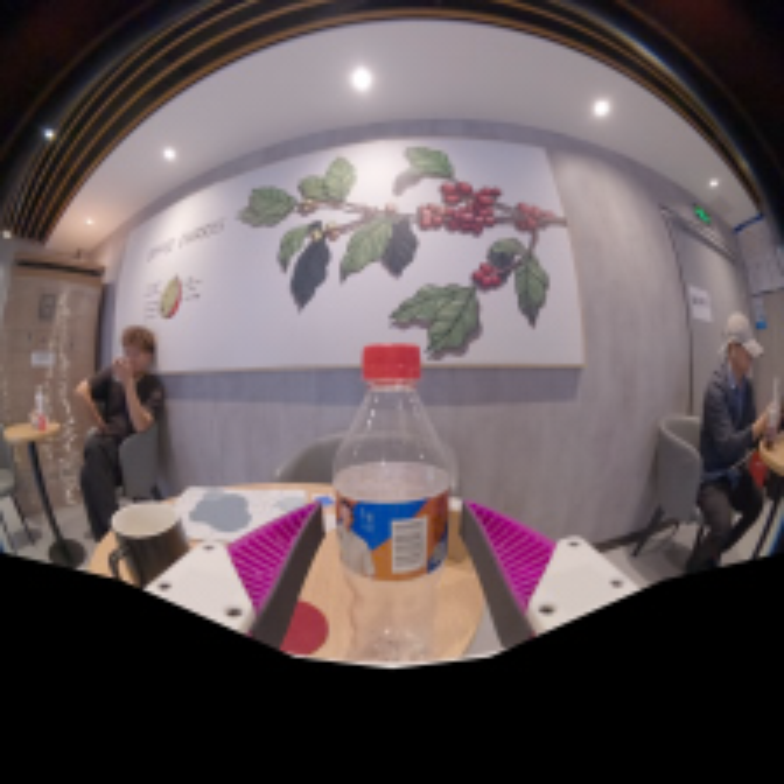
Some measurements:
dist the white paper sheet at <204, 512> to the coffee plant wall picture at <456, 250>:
130.1 centimetres.
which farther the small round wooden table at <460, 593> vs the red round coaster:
The small round wooden table.
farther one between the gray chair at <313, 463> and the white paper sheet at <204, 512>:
The gray chair.
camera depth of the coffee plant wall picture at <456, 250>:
122.5 centimetres.
